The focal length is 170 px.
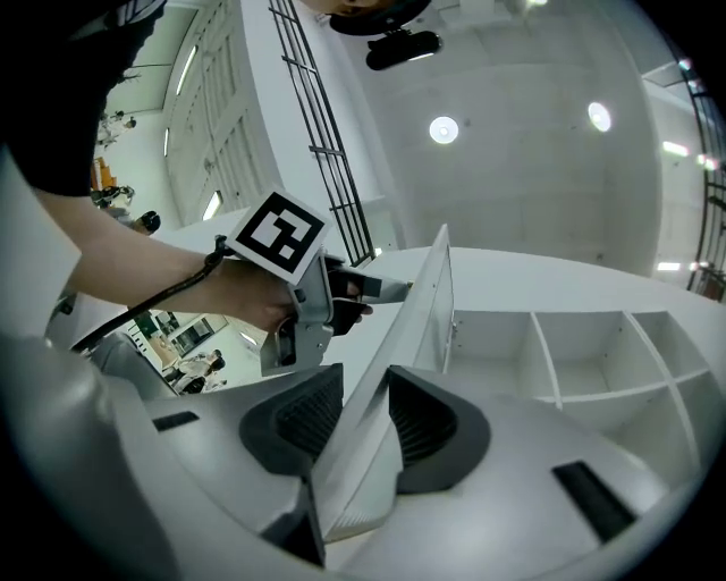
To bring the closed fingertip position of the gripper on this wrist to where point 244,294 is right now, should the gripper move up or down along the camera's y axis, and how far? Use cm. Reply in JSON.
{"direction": "up", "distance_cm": 4.4}

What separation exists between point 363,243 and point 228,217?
6.484 ft

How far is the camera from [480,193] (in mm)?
3474

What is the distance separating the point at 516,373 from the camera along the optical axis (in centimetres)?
47.3

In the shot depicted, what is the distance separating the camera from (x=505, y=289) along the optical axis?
0.958 metres

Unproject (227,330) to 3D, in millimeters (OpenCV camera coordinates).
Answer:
(-4802, 1587, 4909)

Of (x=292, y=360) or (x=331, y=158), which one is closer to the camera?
(x=292, y=360)

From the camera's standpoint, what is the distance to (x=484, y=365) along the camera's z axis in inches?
22.12

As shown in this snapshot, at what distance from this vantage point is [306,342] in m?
0.156

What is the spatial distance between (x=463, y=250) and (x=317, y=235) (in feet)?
6.999

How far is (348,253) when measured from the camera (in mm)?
2352

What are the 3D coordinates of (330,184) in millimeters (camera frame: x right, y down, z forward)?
(-485, -1389, 2145)

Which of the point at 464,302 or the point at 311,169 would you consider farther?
the point at 311,169

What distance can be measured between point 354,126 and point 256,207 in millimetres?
4482

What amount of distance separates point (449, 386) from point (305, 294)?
0.123 m

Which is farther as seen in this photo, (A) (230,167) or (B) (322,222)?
(A) (230,167)

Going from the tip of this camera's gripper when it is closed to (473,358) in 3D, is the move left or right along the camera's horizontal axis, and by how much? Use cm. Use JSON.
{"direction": "right", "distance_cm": 45.2}

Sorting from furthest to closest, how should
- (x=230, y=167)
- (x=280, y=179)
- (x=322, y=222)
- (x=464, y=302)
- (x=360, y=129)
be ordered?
1. (x=360, y=129)
2. (x=230, y=167)
3. (x=280, y=179)
4. (x=464, y=302)
5. (x=322, y=222)

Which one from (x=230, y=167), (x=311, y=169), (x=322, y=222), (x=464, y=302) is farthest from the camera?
(x=230, y=167)

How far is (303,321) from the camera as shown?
149 millimetres

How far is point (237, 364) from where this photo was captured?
4.619 metres

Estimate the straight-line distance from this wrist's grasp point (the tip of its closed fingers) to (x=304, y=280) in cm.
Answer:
7.9

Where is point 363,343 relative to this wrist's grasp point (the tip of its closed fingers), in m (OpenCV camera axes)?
(-0.006, 0.272, 0.824)

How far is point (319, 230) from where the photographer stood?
134 mm

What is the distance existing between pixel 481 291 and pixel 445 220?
385.8cm

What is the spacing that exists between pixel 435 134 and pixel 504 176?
194.6 centimetres

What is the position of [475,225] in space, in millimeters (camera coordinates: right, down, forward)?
(2848, -1551, 3874)
